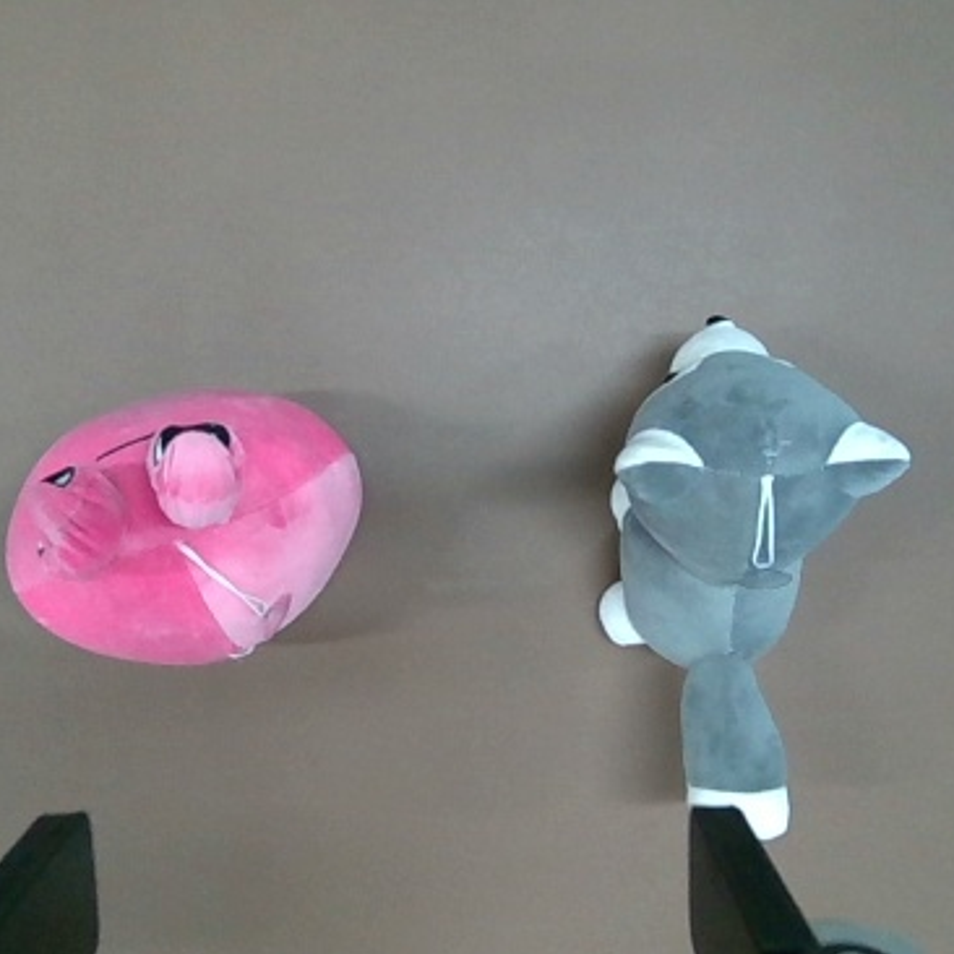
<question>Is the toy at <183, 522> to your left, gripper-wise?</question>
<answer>Yes.</answer>
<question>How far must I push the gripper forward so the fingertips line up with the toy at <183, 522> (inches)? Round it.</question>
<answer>11 in.</answer>
